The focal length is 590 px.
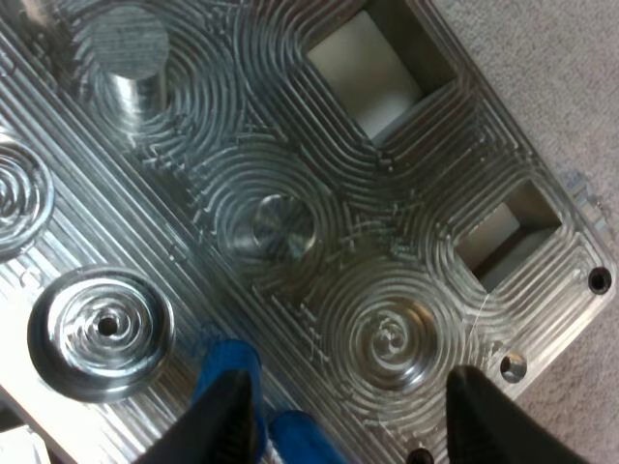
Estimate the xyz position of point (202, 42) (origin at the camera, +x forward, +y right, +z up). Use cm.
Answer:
(18.2, -3.5, 6.1)

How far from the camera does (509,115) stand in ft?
0.690

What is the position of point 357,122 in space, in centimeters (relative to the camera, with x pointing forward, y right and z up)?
(21.1, 1.4, 4.3)

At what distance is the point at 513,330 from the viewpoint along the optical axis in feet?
0.690

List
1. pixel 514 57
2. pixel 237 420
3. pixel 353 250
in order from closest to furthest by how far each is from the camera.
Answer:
pixel 237 420 → pixel 353 250 → pixel 514 57

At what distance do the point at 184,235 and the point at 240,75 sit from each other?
53mm

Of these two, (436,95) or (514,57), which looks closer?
(436,95)

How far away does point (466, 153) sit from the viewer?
0.206 metres

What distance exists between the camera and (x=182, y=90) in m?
0.180

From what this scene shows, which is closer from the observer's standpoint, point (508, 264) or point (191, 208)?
point (191, 208)

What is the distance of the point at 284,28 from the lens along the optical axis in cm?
18.9

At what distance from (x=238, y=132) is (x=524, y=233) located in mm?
114

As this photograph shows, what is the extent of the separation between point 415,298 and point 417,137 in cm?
5.5

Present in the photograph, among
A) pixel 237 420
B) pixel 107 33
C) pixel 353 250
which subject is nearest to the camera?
pixel 237 420

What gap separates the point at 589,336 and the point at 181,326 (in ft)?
0.668

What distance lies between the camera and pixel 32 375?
169mm

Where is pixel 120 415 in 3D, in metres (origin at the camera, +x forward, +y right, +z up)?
(0.175, -0.058, -0.051)

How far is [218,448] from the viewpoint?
0.280 ft

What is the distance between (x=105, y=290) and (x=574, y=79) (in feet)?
0.770

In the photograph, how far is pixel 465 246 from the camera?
213 mm

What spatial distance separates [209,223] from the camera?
0.182m

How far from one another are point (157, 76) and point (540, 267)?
14.7cm

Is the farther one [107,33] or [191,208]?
[191,208]
